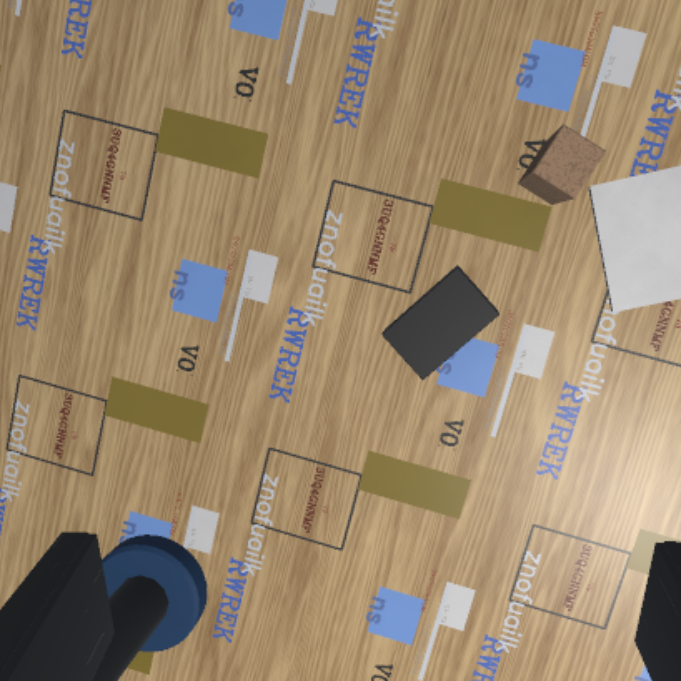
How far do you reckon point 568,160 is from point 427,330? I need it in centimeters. approximately 15 cm
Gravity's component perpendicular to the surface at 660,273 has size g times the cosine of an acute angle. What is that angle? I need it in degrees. approximately 0°
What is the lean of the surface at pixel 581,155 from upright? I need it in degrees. approximately 90°
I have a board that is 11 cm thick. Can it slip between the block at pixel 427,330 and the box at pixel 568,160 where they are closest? nope
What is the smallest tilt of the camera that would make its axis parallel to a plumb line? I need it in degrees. approximately 14°
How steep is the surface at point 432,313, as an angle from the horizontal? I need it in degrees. approximately 0°
